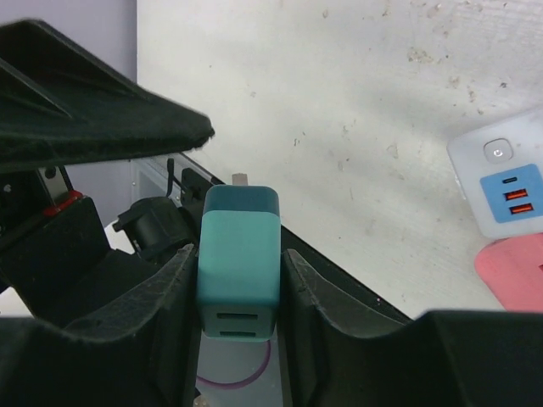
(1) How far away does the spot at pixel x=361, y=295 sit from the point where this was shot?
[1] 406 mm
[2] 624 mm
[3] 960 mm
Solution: 1
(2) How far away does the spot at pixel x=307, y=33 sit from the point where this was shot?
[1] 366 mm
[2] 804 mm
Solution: 1
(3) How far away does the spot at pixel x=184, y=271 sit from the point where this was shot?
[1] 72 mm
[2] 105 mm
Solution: 2
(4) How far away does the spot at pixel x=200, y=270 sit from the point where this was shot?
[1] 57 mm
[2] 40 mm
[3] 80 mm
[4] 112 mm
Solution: 4
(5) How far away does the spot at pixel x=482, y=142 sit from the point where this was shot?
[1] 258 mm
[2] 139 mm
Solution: 1
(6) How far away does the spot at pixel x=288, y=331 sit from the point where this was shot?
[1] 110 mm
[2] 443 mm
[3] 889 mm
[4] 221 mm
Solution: 1
